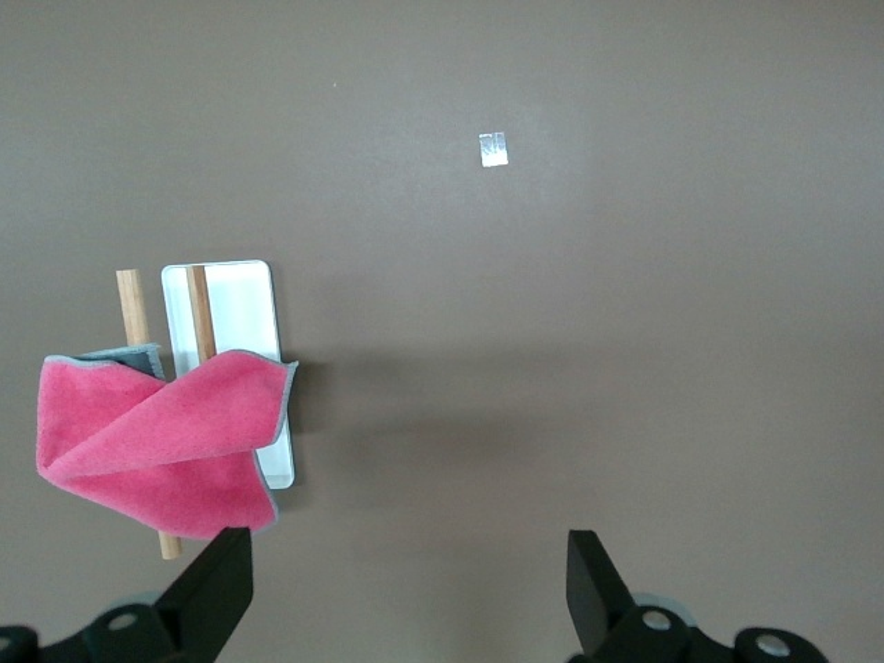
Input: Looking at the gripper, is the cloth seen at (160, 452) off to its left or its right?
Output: Left.
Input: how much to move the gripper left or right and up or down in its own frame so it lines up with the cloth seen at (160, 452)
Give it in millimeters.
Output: Left 205 mm, down 45 mm.
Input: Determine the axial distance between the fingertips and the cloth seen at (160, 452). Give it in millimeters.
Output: 233 mm.
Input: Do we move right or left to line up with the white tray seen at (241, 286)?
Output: Left.
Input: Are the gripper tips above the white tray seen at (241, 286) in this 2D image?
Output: No.
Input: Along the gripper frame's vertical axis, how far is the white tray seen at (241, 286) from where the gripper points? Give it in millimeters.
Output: Up 80 mm.
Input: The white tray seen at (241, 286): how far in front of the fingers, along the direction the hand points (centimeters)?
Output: 37.6 cm.
